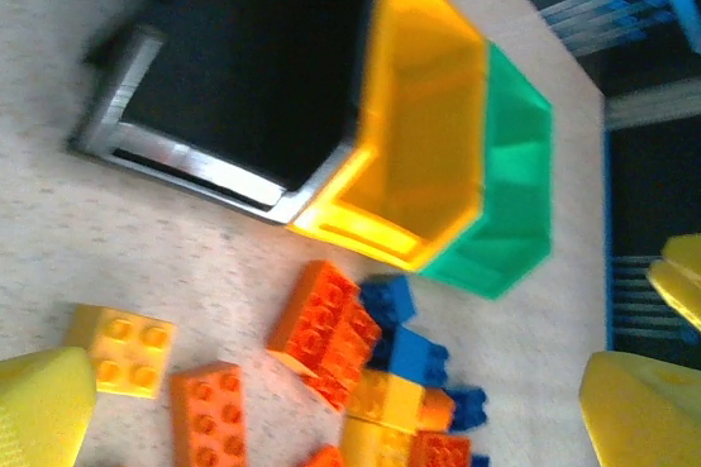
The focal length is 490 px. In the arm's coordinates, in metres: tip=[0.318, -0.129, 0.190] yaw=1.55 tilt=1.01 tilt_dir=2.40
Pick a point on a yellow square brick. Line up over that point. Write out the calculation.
Yellow square brick: at (386, 400)
Going straight down, the gripper lands at: (45, 331)
Offset right in the picture ~ 0.197 m
Offset up in the picture ~ -0.049 m
Picture right, in the arm's axes = (cos(yaw), sin(yaw)) = (cos(1.55), sin(1.55)) = (0.021, 1.000)
Picture up, in the arm's axes = (-sin(yaw), cos(yaw)) = (-1.000, 0.021)
Move = offset right * picture right + offset up * picture up = 0.197 * (0.021, 1.000) + (-0.049) * (-1.000, 0.021) = (0.053, 0.196) m
Goal = tip + move = (0.318, -0.129) + (0.053, 0.196) = (0.371, 0.067) m
Length of the move = sqrt(0.053**2 + 0.196**2) = 0.203 m
Lined up to begin with (within 0.02 m)? 0.203 >= 0.02, so no
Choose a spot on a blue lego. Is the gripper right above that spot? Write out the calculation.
Blue lego: at (386, 296)
Going straight down, the gripper lands at: (45, 331)
Offset right in the picture ~ 0.200 m
Offset up in the picture ~ 0.017 m
Picture right, in the arm's axes = (cos(yaw), sin(yaw)) = (cos(1.55), sin(1.55)) = (0.021, 1.000)
Picture up, in the arm's axes = (-sin(yaw), cos(yaw)) = (-1.000, 0.021)
Move = offset right * picture right + offset up * picture up = 0.200 * (0.021, 1.000) + 0.017 * (-1.000, 0.021) = (-0.013, 0.200) m
Goal = tip + move = (0.318, -0.129) + (-0.013, 0.200) = (0.305, 0.071) m
Length of the move = sqrt((-0.013)**2 + 0.200**2) = 0.200 m
Lined up (within 0.02 m)? 0.200 >= 0.02, so no
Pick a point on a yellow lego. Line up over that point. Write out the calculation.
Yellow lego: at (128, 346)
Going straight down, the gripper lands at: (45, 331)
Offset right in the picture ~ 0.021 m
Offset up in the picture ~ -0.005 m
Picture right, in the arm's axes = (cos(yaw), sin(yaw)) = (cos(1.55), sin(1.55)) = (0.021, 1.000)
Picture up, in the arm's axes = (-sin(yaw), cos(yaw)) = (-1.000, 0.021)
Move = offset right * picture right + offset up * picture up = 0.021 * (0.021, 1.000) + (-0.005) * (-1.000, 0.021) = (0.005, 0.021) m
Goal = tip + move = (0.318, -0.129) + (0.005, 0.021) = (0.323, -0.108) m
Length of the move = sqrt(0.005**2 + 0.021**2) = 0.022 m
Lined up to begin with (within 0.02 m)? 0.022 >= 0.02, so no
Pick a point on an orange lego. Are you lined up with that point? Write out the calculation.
Orange lego: at (206, 394)
Going straight down, the gripper lands at: (45, 331)
Offset right in the picture ~ 0.071 m
Offset up in the picture ~ -0.032 m
Picture right, in the arm's axes = (cos(yaw), sin(yaw)) = (cos(1.55), sin(1.55)) = (0.021, 1.000)
Picture up, in the arm's axes = (-sin(yaw), cos(yaw)) = (-1.000, 0.021)
Move = offset right * picture right + offset up * picture up = 0.071 * (0.021, 1.000) + (-0.032) * (-1.000, 0.021) = (0.033, 0.070) m
Goal = tip + move = (0.318, -0.129) + (0.033, 0.070) = (0.351, -0.059) m
Length of the move = sqrt(0.033**2 + 0.070**2) = 0.077 m
Lined up (within 0.02 m)? 0.077 >= 0.02, so no
